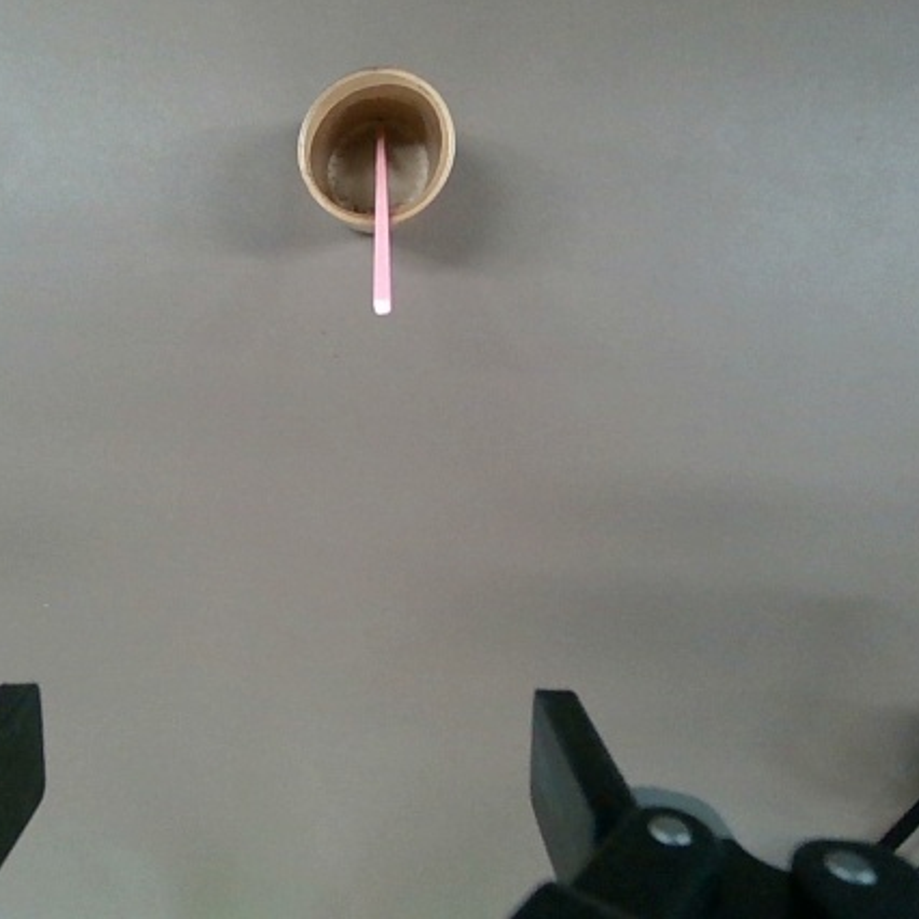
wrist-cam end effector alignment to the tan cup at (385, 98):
33mm to the right, 196mm up
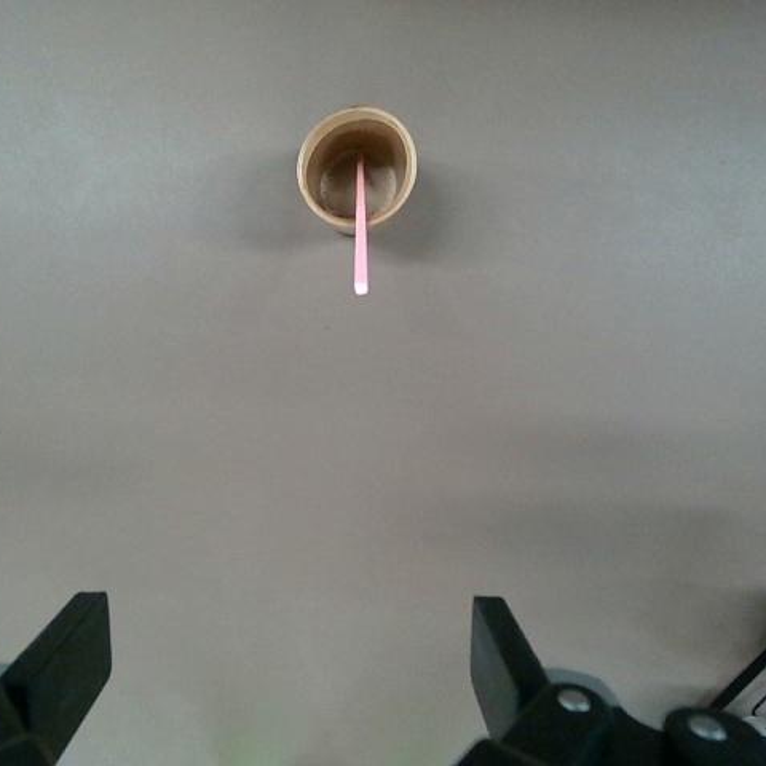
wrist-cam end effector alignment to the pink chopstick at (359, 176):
31mm to the right, 184mm up
